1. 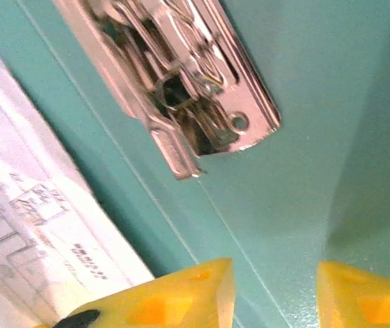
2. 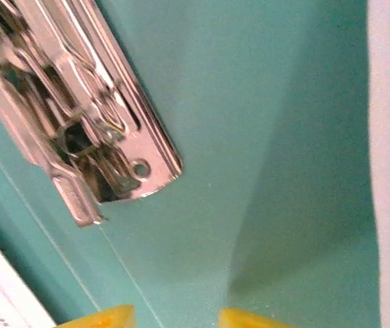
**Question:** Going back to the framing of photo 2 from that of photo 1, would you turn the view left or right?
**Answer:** right

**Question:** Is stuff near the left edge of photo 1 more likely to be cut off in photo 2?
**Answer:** yes

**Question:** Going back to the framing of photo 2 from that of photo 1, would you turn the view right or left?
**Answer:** right

